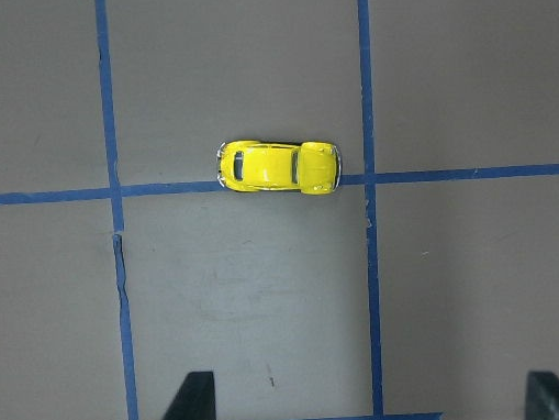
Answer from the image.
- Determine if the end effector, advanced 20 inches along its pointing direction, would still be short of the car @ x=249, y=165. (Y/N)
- N
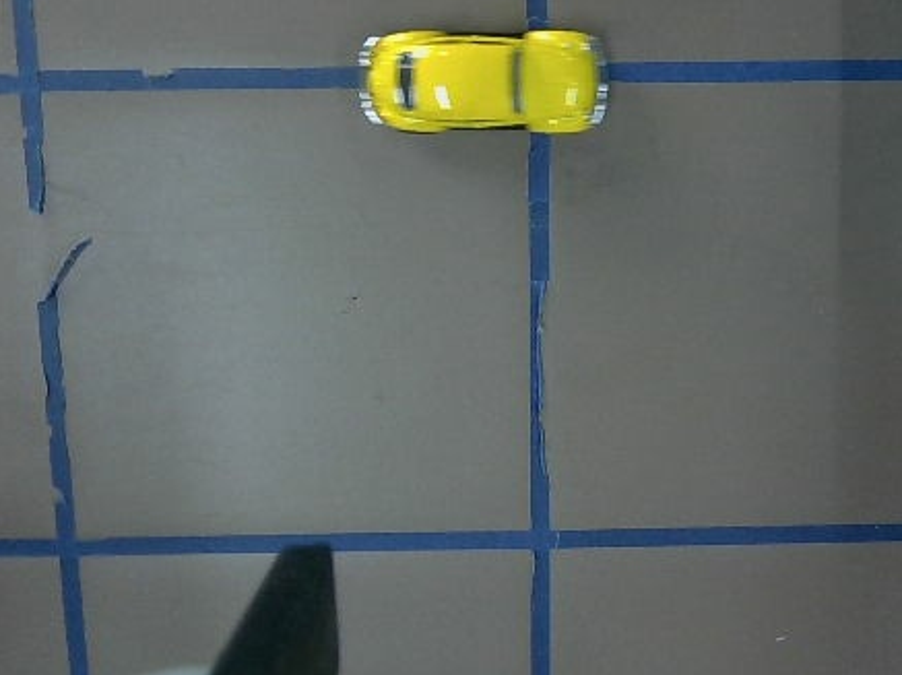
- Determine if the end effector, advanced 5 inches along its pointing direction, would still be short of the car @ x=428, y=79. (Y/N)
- Y
